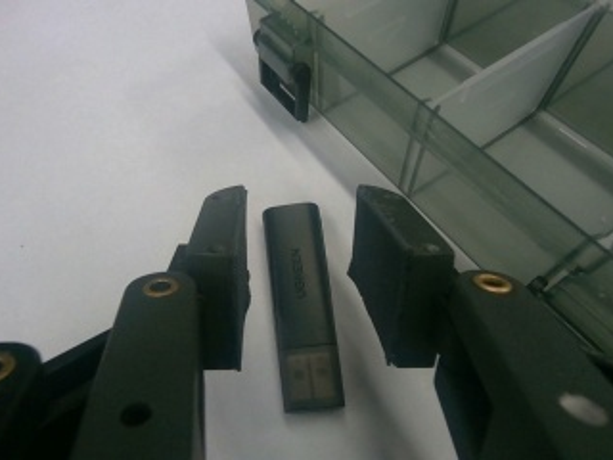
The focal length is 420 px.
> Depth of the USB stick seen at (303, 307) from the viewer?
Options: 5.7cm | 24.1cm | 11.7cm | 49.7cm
11.7cm
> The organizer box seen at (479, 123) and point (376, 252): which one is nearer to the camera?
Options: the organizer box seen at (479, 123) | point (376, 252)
point (376, 252)
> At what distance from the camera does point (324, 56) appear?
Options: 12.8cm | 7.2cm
12.8cm
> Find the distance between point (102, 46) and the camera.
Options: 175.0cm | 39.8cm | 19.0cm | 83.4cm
19.0cm
